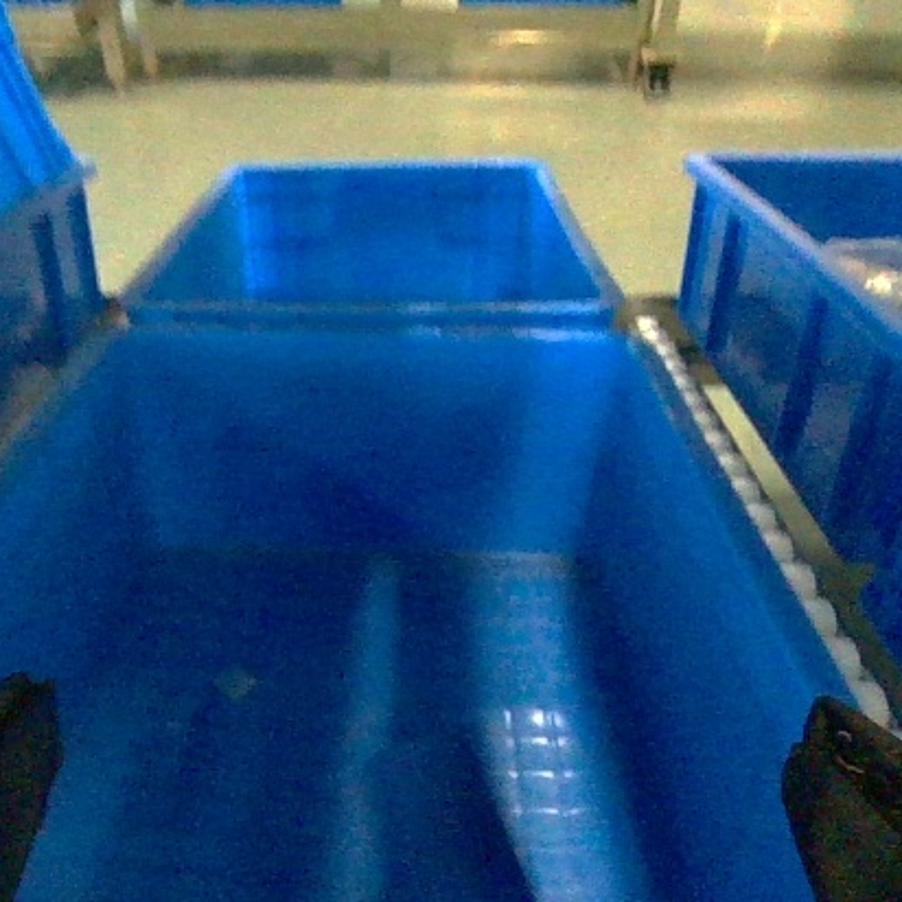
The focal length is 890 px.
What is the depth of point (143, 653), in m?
0.52
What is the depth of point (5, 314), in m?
0.74
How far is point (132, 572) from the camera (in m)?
0.55
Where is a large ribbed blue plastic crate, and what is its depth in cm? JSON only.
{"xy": [833, 379], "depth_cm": 59.6}
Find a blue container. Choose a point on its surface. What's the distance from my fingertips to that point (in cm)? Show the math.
Where the fingertips would meet: pixel (434, 692), depth ≈ 10.0 cm
Blue container: pixel (419, 239), depth ≈ 90.4 cm
Ahead = object depth − fingertip depth = 90.4 − 10.0 = 80.4 cm
Right of the fingertips ≈ 5.5 cm
Down from the fingertips ≈ -28.2 cm
Distance = √(ahead² + right² + down²) = √(80.4² + 5.5² + (-28.2)²) = 85.4 cm
